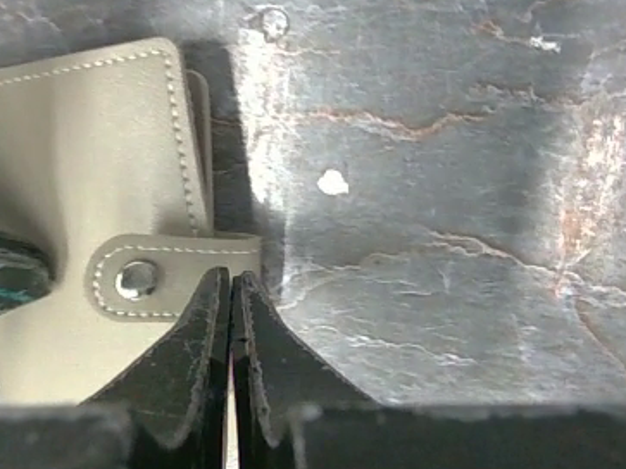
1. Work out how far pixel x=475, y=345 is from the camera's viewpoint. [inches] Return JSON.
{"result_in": 6.6}
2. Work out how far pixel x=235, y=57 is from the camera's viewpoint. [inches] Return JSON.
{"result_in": 6.5}
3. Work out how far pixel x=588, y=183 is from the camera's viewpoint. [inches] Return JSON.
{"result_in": 6.0}
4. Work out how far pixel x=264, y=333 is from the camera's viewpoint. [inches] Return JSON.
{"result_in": 4.2}
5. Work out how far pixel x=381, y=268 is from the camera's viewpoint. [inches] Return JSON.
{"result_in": 6.6}
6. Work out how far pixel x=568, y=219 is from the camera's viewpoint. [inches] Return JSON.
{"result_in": 6.1}
